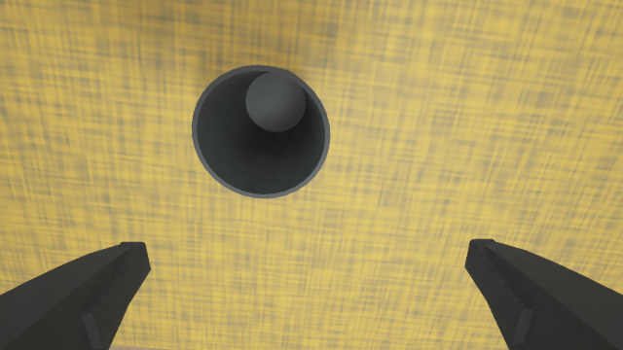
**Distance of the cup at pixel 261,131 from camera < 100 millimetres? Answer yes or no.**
No.

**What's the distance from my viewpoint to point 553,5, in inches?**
10.8 inches.

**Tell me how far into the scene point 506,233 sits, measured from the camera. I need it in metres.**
0.354 metres.

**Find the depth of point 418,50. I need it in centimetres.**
28.6 centimetres.

